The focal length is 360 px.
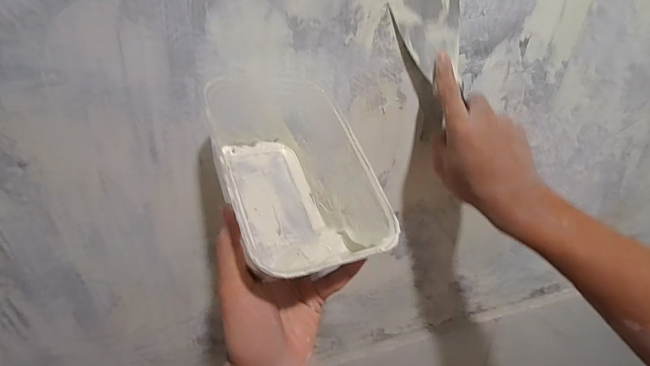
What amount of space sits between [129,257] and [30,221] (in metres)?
0.098

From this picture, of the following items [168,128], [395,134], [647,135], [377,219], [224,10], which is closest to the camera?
[377,219]

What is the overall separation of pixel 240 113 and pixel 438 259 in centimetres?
37.4

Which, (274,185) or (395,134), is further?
(395,134)

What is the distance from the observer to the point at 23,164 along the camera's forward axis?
33.4 cm

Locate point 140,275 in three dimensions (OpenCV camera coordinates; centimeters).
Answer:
(-21.4, 10.7, 42.0)

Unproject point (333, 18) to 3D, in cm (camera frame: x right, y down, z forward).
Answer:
(0.8, -15.9, 34.7)

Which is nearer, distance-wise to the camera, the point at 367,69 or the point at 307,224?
the point at 307,224

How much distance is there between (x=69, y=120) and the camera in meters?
0.326

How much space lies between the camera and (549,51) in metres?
0.428

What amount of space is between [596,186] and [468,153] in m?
0.372

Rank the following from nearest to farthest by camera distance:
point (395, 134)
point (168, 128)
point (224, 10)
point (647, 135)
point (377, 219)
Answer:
point (377, 219) < point (224, 10) < point (168, 128) < point (395, 134) < point (647, 135)

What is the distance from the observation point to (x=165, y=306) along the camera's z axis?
0.445 meters

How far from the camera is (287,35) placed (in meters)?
0.343

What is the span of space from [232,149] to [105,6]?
152mm

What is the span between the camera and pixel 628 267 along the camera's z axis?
294 millimetres

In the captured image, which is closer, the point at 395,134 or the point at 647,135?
the point at 395,134

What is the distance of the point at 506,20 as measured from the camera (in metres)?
0.394

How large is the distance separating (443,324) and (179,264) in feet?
1.480

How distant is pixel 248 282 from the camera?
0.259m

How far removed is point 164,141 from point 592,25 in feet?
1.641

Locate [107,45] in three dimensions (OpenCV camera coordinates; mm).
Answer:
(-186, -117, 308)

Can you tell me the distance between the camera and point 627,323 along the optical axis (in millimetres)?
294
